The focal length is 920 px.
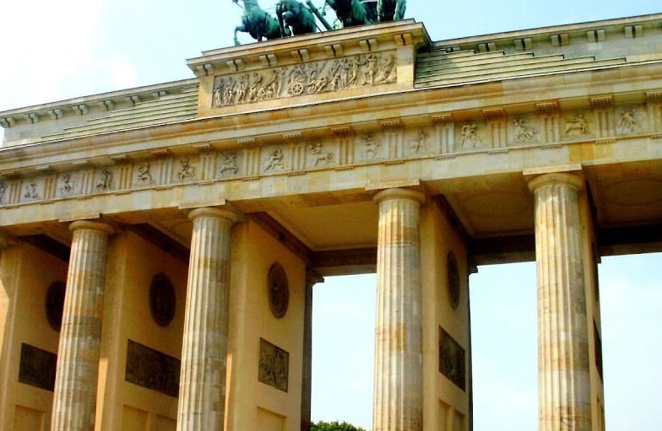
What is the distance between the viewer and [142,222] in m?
28.0

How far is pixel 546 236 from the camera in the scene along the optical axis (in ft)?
74.4

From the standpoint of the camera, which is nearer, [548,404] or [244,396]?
[548,404]

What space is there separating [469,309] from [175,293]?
9870 mm

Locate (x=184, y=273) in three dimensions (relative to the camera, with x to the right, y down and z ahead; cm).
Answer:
(-512, 204, 3225)

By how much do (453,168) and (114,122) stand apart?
11.2 metres

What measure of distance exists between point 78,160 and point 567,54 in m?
14.6

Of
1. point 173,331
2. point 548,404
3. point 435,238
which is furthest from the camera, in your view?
point 173,331

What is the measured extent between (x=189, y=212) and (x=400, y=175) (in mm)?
6353

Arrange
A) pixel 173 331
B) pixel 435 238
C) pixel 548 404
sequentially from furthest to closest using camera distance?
pixel 173 331, pixel 435 238, pixel 548 404

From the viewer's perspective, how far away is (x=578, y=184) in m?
23.2

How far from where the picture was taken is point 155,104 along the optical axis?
28690mm

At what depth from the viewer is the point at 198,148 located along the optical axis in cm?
2652

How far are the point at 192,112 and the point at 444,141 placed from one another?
8.04 metres

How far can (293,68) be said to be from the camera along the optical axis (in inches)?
1063

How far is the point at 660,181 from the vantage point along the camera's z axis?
1008 inches

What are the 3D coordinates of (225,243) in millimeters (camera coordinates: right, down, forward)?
(-3008, 792, 26179)

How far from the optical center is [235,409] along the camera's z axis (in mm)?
25216

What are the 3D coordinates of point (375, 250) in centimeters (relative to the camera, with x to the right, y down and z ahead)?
(156, 122, 3242)

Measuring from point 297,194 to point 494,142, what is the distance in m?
5.51

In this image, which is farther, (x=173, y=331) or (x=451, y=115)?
(x=173, y=331)

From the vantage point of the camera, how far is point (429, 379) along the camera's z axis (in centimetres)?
2377

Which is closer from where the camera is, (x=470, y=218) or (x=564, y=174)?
(x=564, y=174)
